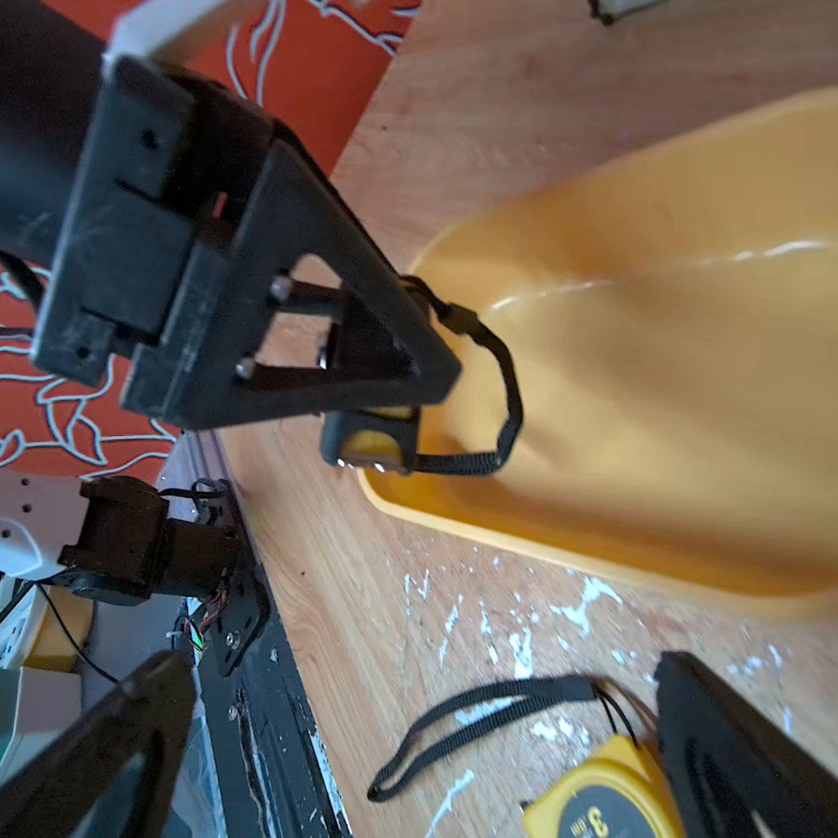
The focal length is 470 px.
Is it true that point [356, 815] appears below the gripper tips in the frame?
yes

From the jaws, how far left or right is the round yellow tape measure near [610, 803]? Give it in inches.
right by 2.5 inches

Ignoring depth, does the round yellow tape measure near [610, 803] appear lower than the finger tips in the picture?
yes

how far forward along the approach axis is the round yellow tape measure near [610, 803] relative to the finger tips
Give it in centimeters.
3.0 centimeters

